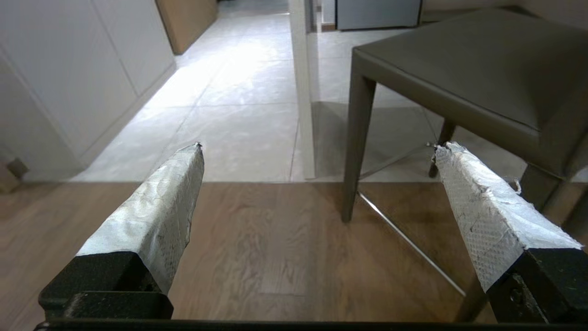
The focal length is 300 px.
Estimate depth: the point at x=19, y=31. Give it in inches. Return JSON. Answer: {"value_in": 40.4}
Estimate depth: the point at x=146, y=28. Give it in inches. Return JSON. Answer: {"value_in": 66.9}
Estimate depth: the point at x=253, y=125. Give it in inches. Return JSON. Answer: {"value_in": 56.3}
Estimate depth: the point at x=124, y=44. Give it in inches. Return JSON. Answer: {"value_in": 59.8}
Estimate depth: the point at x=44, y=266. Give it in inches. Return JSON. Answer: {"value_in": 37.4}
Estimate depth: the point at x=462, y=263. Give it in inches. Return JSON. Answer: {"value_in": 32.7}
